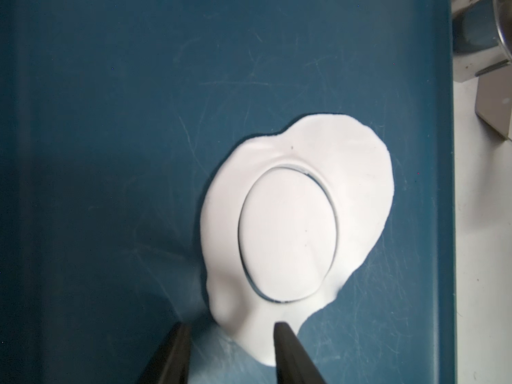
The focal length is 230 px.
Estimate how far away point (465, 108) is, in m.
0.21
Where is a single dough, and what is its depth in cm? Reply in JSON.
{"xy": [361, 170], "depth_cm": 14.1}
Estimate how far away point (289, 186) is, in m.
0.12
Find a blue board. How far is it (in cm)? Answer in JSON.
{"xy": [87, 142], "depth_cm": 8.8}
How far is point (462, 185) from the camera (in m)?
0.21
